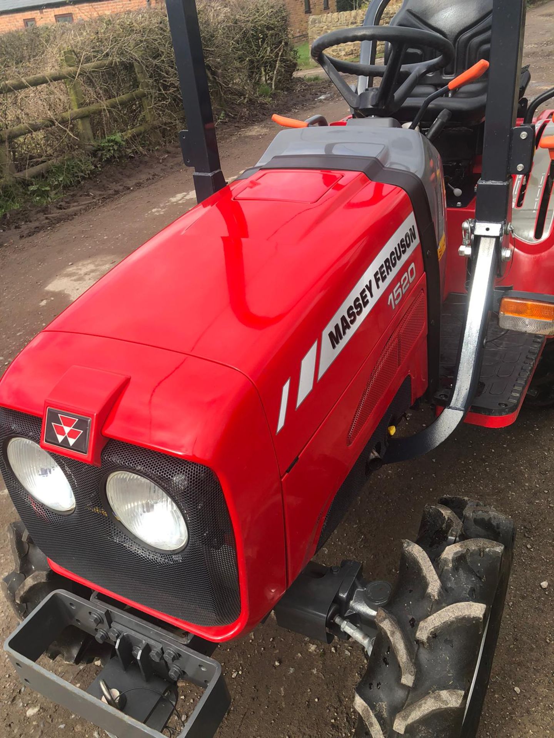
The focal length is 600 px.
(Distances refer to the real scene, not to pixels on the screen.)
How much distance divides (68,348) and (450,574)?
961 millimetres

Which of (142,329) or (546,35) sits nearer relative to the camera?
(142,329)

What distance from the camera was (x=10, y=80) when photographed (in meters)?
6.70

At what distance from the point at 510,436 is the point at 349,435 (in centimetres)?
152

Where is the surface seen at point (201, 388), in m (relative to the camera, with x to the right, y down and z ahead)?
(-0.14, 0.04, 1.07)

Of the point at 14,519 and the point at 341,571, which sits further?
the point at 14,519

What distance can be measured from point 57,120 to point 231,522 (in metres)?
7.19

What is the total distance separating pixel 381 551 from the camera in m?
2.21

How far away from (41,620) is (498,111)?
171 centimetres

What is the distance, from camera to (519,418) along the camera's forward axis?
9.11 ft

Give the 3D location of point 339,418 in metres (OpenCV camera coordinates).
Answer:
(0.14, 0.11, 1.37)

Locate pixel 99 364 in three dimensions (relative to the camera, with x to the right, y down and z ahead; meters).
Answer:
(-0.34, -0.01, 1.15)

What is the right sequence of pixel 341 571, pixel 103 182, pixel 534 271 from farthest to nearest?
pixel 103 182 → pixel 534 271 → pixel 341 571

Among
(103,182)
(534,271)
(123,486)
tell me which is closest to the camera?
(123,486)

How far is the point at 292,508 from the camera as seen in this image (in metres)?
1.22

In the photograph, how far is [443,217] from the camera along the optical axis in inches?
75.2

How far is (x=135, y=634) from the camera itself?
4.27 feet

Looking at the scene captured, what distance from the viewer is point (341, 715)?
1725 mm

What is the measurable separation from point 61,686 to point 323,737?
83 centimetres

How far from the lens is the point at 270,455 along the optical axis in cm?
113

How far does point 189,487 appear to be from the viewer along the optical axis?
1033mm

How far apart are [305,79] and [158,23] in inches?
194

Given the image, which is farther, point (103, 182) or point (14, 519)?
point (103, 182)
